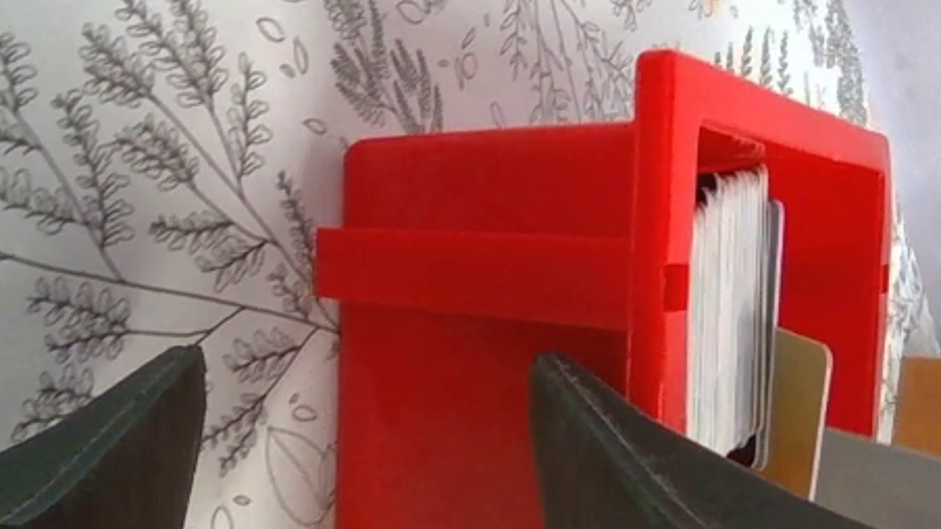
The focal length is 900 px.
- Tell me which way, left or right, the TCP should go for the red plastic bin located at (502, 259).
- Right
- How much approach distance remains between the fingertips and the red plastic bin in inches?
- About 0.6 inches
